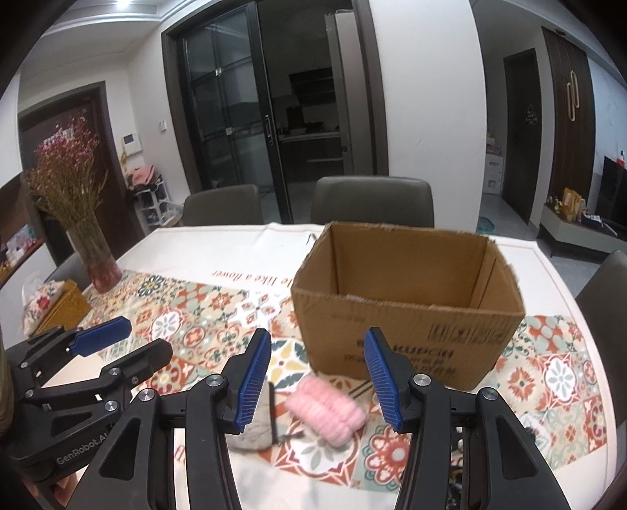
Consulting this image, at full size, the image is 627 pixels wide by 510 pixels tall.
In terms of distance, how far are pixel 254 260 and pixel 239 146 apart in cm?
138.8

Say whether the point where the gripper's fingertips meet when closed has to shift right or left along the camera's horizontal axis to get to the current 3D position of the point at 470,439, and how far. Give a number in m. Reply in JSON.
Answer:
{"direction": "right", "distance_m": 0.051}

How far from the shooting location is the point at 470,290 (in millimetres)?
315

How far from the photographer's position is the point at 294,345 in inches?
14.15

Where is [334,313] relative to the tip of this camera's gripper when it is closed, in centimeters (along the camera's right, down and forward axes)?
(1.5, 0.4, 9.6)

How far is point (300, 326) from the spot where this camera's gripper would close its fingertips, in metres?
0.133

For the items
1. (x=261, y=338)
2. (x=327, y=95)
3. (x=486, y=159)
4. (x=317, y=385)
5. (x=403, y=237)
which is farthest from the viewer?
(x=327, y=95)

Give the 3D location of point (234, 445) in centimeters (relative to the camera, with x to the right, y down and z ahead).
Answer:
(-9.7, 20.5, 21.6)

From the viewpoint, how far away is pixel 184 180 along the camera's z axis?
1.708m

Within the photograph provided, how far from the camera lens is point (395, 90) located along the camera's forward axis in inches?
38.73

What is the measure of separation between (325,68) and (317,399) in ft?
12.170

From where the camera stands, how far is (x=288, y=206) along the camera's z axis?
5.747 feet

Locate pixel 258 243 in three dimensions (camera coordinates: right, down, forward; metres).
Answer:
(-0.161, -0.074, 0.646)

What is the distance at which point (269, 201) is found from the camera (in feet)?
5.876

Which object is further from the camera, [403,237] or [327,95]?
[327,95]

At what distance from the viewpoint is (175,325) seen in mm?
419

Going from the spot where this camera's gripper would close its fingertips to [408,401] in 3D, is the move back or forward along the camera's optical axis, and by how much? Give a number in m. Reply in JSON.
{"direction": "back", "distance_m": 0.061}

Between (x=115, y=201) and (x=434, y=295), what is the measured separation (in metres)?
2.301

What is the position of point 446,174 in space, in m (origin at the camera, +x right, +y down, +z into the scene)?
(0.746, -0.553, 1.179)

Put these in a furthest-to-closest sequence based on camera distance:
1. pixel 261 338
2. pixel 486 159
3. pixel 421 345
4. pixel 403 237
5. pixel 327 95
pixel 327 95 → pixel 486 159 → pixel 403 237 → pixel 421 345 → pixel 261 338

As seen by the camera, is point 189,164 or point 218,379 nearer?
point 218,379

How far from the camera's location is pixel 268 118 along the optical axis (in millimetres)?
1344

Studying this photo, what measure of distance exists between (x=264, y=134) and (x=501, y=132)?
10.638ft

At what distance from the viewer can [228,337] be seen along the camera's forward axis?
38.6 centimetres

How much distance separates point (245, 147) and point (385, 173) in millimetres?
1013

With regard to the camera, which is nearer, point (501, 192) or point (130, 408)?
point (130, 408)

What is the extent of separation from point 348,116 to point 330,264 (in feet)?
4.701
